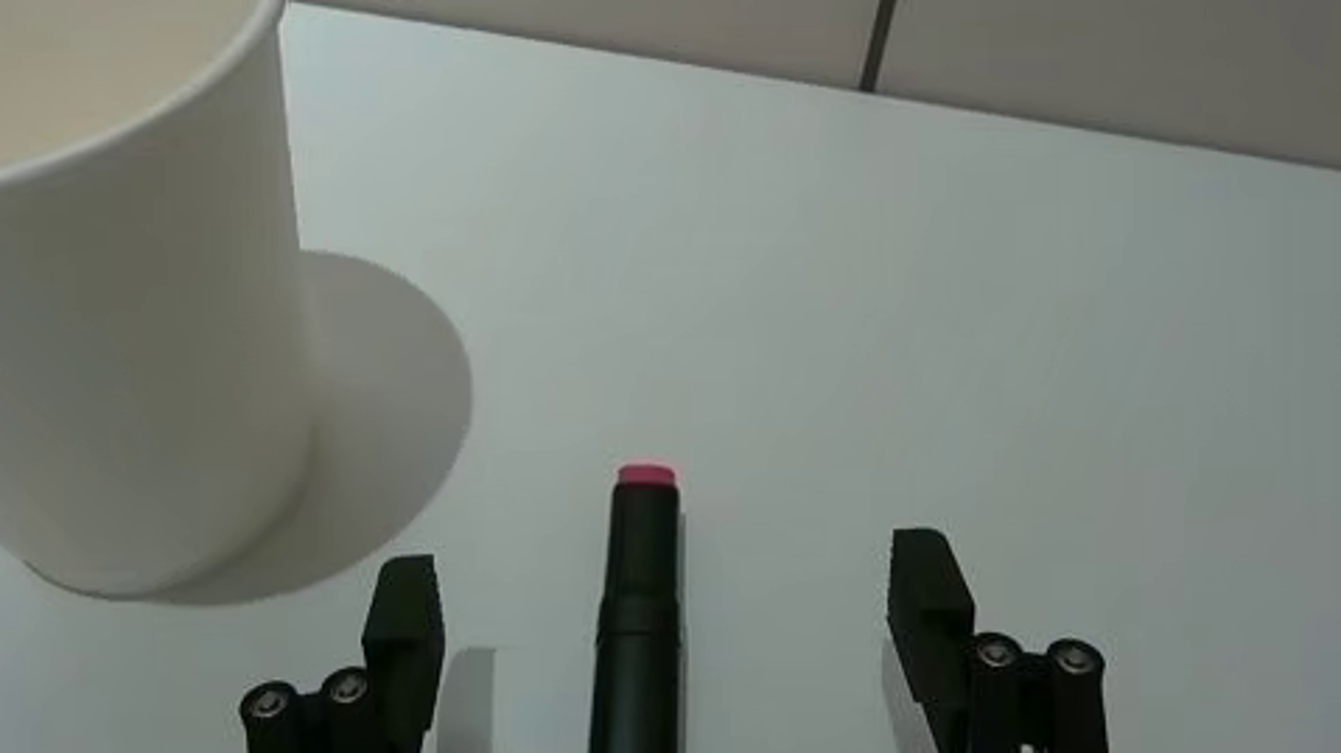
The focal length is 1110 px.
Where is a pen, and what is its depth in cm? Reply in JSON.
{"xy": [645, 572], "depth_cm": 20.7}
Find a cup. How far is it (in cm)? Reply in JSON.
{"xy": [62, 225], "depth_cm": 15.0}
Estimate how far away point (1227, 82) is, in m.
0.33
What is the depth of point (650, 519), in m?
0.22
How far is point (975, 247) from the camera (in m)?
0.30
